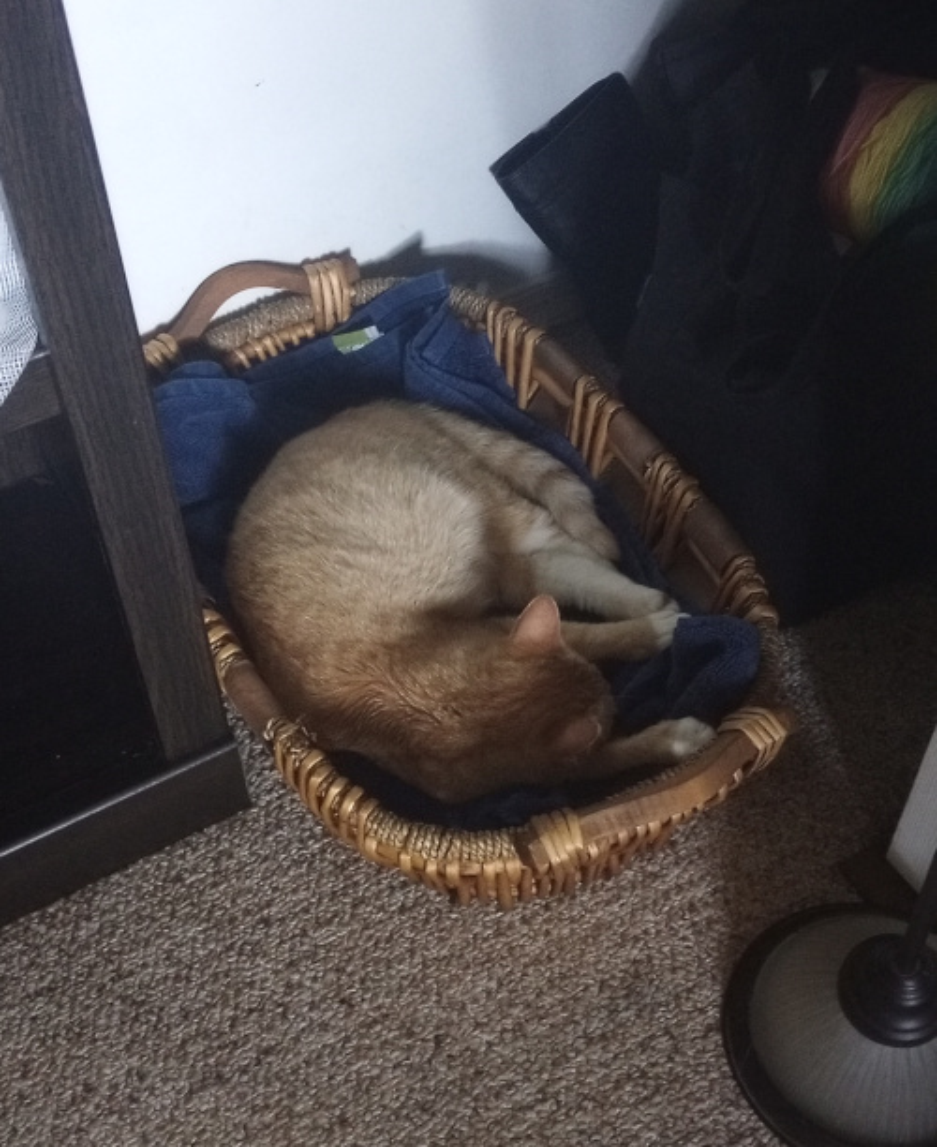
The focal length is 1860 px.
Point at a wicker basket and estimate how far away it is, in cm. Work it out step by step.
Pixel: (656, 520)
Edge pixels: (319, 261), (639, 851)
Size in the image = √((639 − 319)² + (851 − 261)²) = 671 px
Actual size ≈ 51.0 cm
Depth = focal length × actual size ÷ size in the image = 1860 × 51.0 ÷ 671 = 141.4 cm
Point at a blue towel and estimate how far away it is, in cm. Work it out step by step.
Pixel: (463, 385)
Edge pixels: (199, 362), (711, 722)
Size in the image = √((711 − 199)² + (722 − 362)²) = 626 px
Actual size ≈ 53.1 cm
Depth = focal length × actual size ÷ size in the image = 1860 × 53.1 ÷ 626 = 157.8 cm
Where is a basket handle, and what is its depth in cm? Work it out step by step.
Pixel: (248, 282)
Edge pixels: (162, 332), (349, 253)
Size in the image = √((349 − 162)² + (332 − 253)²) = 203 px
Actual size ≈ 17.5 cm
Depth = focal length × actual size ÷ size in the image = 1860 × 17.5 ÷ 203 = 160.3 cm
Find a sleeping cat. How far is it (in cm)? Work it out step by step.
Pixel: (445, 604)
Edge pixels: (261, 480), (673, 761)
Size in the image = √((673 − 261)² + (761 − 480)²) = 499 px
Actual size ≈ 38.4 cm
Depth = focal length × actual size ÷ size in the image = 1860 × 38.4 ÷ 499 = 143.1 cm
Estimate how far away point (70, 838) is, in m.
1.372
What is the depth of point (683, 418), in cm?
149.8
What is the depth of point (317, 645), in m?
1.397
